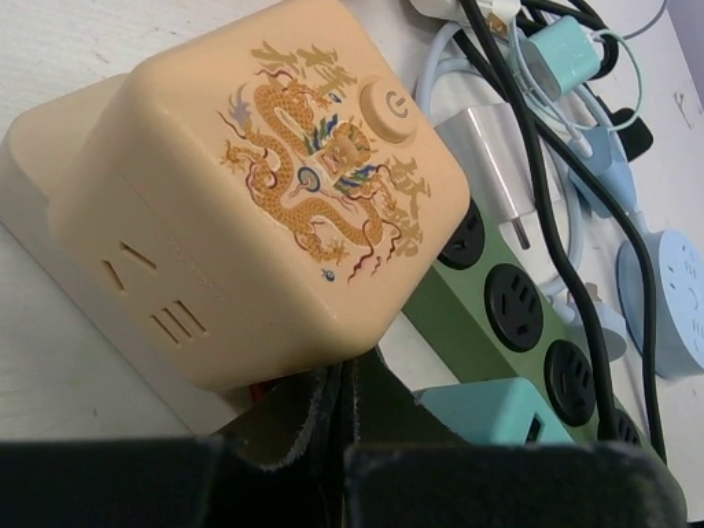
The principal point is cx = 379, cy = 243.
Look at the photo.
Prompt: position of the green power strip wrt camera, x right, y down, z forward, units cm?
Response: (3.7, 2.4, 20.5)

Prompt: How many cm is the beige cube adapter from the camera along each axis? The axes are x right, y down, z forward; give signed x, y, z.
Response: (-2.0, -0.6, 7.9)

